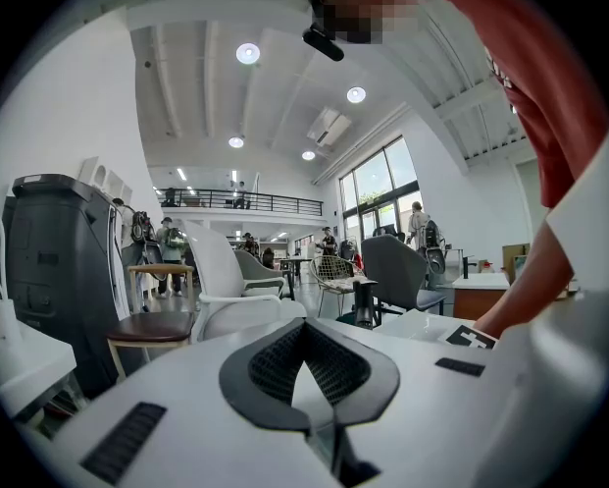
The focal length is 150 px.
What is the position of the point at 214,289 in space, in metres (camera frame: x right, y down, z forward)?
(-0.366, 0.183, 0.529)

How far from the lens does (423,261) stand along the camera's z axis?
0.65 metres

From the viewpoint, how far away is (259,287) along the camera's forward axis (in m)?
0.93

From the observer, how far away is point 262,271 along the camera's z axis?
1.01 m

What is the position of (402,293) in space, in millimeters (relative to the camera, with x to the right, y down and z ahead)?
(548, 273, 715)

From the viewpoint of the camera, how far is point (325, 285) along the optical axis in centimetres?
108.9

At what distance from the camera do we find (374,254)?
2.911 feet

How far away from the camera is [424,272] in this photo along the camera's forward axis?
643 mm

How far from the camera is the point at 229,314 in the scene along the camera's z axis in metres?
0.59

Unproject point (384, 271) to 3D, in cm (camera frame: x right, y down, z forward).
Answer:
(49.1, 16.7, 82.9)

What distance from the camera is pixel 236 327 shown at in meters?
0.48

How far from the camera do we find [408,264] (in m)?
0.68
